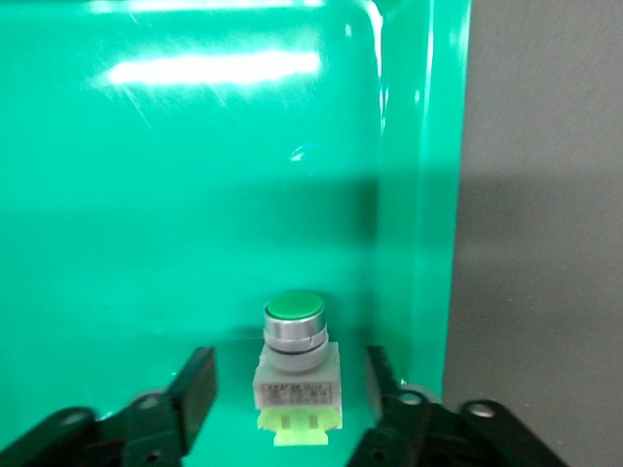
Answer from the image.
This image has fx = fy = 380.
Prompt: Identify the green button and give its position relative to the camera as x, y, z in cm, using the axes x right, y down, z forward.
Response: [-0.9, 3.0, 16.4]

